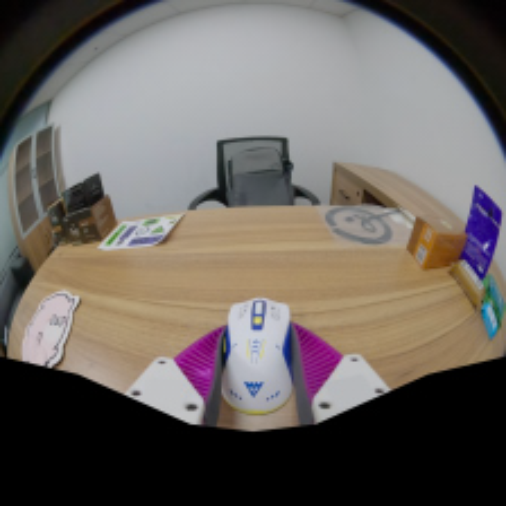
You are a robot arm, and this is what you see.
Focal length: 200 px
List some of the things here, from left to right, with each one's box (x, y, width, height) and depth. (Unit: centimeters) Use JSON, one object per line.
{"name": "white green printed sheet", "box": [99, 215, 84, 36], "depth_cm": 40.5}
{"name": "black office chair", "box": [187, 138, 134, 72], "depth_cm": 96.1}
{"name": "wooden cabinet", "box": [330, 163, 133, 61], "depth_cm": 84.5}

